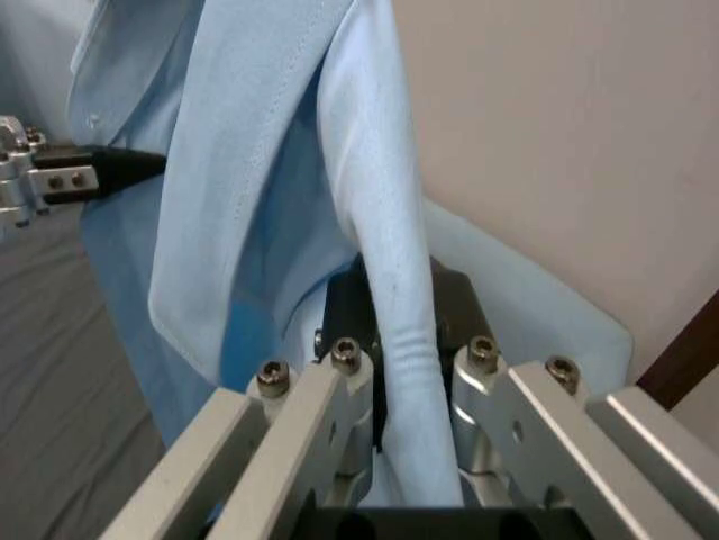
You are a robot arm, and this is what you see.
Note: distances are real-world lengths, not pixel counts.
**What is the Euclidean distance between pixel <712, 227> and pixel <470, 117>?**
About 15.2 inches

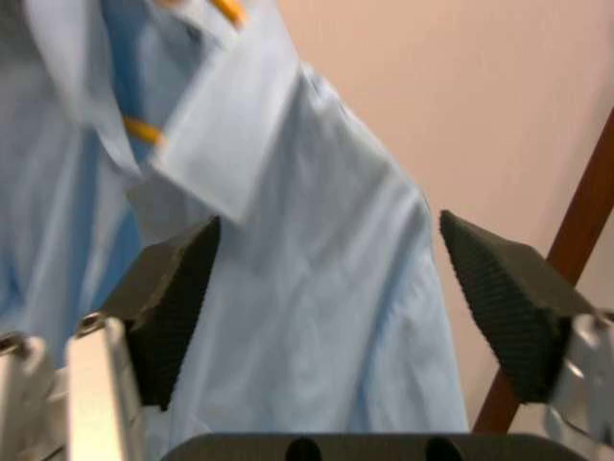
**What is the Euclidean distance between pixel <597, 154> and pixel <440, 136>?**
About 11.1 inches

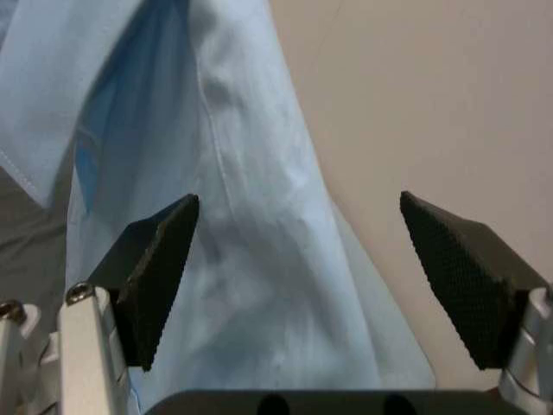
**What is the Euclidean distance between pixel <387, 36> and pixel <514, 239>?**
About 15.3 inches

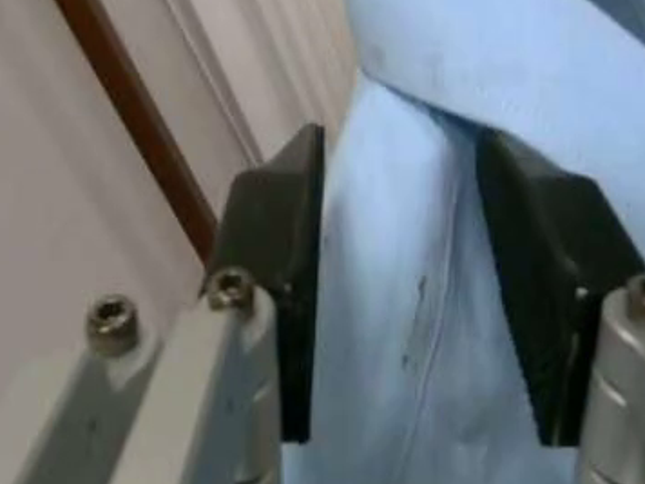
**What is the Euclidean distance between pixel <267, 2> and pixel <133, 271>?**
About 17.9 inches

